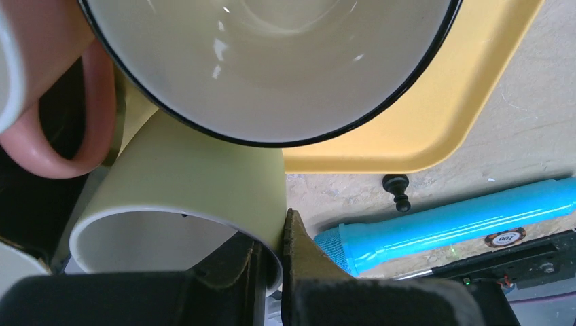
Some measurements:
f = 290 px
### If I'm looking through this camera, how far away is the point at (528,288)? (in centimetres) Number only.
40.4

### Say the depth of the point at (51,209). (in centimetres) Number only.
10.6

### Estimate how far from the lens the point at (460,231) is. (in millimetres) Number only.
246

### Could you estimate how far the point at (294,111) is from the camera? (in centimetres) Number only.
10.0

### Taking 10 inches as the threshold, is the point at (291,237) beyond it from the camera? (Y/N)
N

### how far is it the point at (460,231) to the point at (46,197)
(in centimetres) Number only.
27.5

